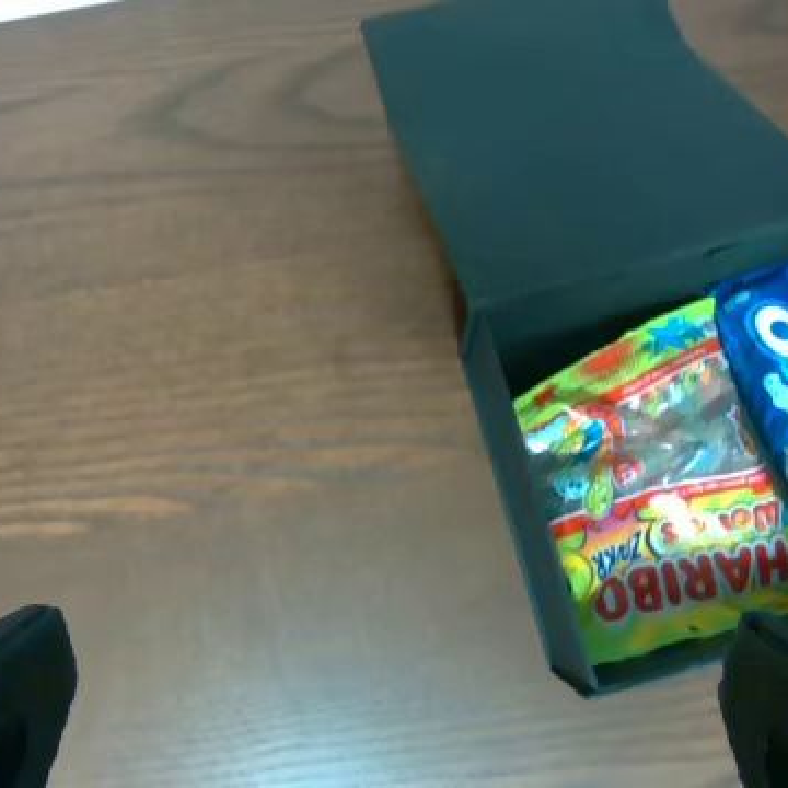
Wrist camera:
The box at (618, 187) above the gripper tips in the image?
Yes.
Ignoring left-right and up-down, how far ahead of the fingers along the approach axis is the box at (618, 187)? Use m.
0.317 m.
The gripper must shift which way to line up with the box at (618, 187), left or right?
Right.
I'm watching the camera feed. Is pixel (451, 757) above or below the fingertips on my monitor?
Below.
